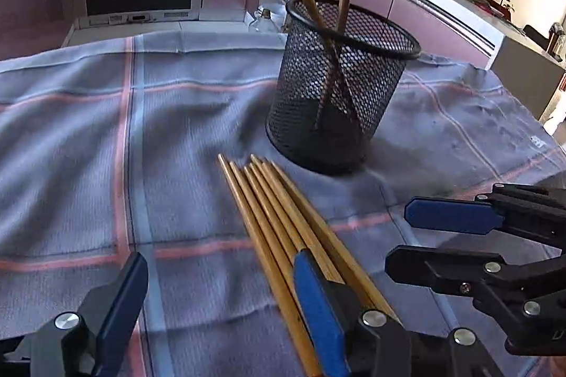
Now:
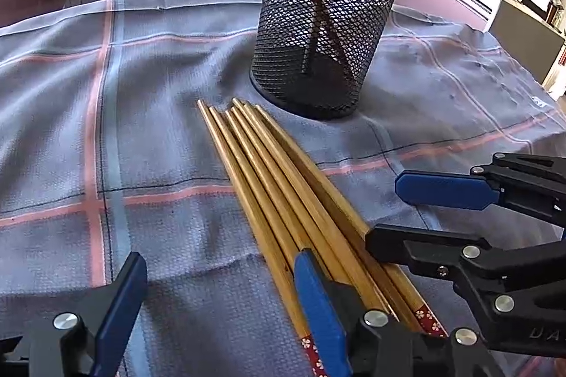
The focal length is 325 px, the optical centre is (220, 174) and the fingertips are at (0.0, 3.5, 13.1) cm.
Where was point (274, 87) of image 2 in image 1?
[289, 142]
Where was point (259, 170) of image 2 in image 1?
[274, 225]
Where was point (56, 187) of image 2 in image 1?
[88, 236]
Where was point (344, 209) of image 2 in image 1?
[349, 264]
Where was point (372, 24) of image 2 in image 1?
[385, 85]
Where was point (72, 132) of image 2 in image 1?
[101, 182]
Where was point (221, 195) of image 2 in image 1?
[242, 250]
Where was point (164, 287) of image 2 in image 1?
[192, 333]
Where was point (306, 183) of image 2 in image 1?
[317, 239]
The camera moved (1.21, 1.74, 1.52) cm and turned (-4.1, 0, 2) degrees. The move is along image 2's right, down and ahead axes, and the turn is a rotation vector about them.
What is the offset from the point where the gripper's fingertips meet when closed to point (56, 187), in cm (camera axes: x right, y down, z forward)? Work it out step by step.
Same point in image 1: (88, 236)
Lens distortion: too large to triangulate
Estimated depth: about 14.3 cm
Right of the camera: about -8.0 cm
Down from the camera: about 0.6 cm
From the fingertips = (right, down, depth) - fingertips = (-8.0, 0.6, 14.3) - (0.0, 3.5, 13.1) = (-8.0, -2.9, 1.2) cm
If I closed now, would that point be between the fingertips? no
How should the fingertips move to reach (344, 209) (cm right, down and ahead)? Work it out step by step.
Same point in image 1: (349, 264)
Lens distortion: too large to triangulate
Estimated depth: about 14.3 cm
Right of the camera: about 5.8 cm
Down from the camera: about 1.6 cm
From the fingertips = (right, down, depth) - fingertips = (5.8, 1.6, 14.3) - (0.0, 3.5, 13.1) = (5.8, -1.9, 1.2) cm
If I closed now, would that point be between the fingertips? no
